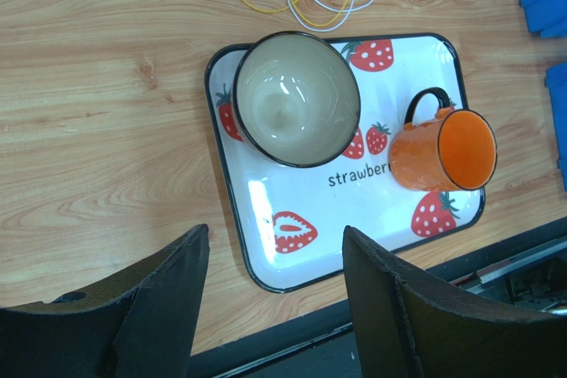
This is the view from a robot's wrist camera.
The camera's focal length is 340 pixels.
Ignoring sideways offset, the orange mug at <458, 134> is ahead of the fingertips along the approach axis by 8.8 in.
The arm's lateral step to align the jaws with the strawberry tray at <294, 203> is 0.7 in right.
The straight-line distance between the gripper tips and the bowl at <296, 101> is 10.1 in.
The lateral shift required before the jaws line up with the orange mug at <458, 134> is 8.2 in right.
Measured along the approach axis, the fingertips are short of the strawberry tray at <294, 203> by 6.1 in.
